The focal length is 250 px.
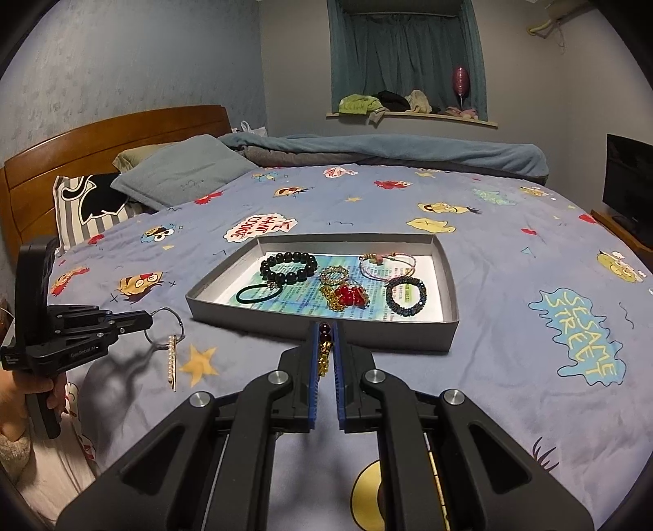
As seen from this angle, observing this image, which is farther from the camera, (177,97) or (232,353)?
(177,97)

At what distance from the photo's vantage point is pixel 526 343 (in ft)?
0.60

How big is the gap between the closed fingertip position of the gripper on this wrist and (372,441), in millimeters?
92

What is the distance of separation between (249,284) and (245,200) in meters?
0.50

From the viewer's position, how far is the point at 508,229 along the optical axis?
1.357ft

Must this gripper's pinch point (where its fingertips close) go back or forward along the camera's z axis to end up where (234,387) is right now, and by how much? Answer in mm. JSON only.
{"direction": "forward", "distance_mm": 66}

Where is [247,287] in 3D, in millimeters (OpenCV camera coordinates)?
(-105, 27, 336)

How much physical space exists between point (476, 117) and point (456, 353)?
2.46 m

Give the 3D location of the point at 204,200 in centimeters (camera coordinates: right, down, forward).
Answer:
(-41.0, -23.3, 77.8)

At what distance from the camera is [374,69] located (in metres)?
2.12

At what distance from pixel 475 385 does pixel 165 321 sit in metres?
0.35

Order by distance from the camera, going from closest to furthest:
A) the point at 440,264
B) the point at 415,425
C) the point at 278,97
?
the point at 415,425
the point at 440,264
the point at 278,97

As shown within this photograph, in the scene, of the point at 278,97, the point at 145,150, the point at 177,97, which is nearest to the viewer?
the point at 145,150

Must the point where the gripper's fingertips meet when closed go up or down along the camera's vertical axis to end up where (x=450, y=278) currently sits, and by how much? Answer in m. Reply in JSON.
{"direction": "up", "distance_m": 0.025}

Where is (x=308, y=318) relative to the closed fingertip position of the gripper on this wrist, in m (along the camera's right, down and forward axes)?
(-0.014, 0.007, 0.086)

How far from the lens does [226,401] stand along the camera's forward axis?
72mm

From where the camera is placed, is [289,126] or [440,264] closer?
[440,264]

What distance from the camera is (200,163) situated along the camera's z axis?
3.321 ft

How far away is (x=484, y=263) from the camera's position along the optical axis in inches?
12.39

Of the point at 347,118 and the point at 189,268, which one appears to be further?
the point at 347,118

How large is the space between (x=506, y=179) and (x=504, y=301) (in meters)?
0.93

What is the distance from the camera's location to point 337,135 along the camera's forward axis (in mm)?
2181

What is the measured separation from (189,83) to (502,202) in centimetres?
197.3

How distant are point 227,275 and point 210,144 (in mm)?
1163

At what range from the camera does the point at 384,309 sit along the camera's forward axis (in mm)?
265

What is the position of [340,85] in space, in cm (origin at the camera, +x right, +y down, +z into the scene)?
(16.6, -174.7, 194.5)

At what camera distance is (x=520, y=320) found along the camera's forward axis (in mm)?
210
